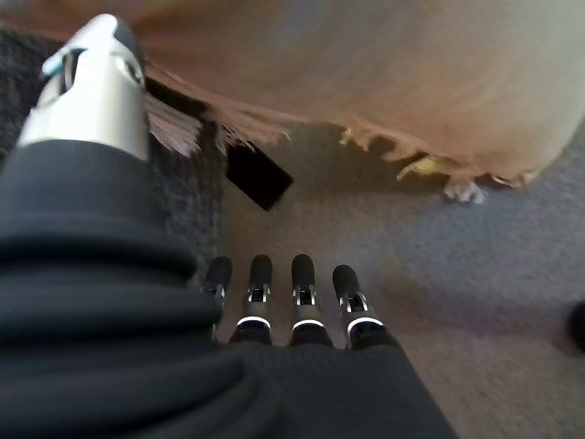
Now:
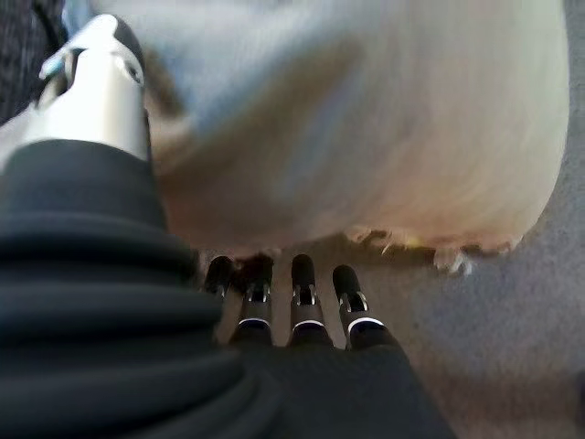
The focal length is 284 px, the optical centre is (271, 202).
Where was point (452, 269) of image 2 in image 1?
[463, 197]
